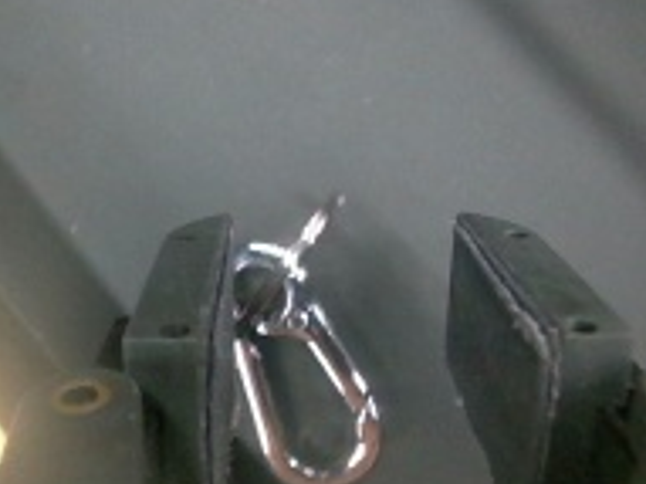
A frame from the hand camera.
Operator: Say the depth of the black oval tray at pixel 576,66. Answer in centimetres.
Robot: about 14.2cm
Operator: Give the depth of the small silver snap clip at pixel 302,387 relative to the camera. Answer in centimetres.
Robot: about 14.0cm
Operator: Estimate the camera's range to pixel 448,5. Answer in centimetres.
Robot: about 14.0cm
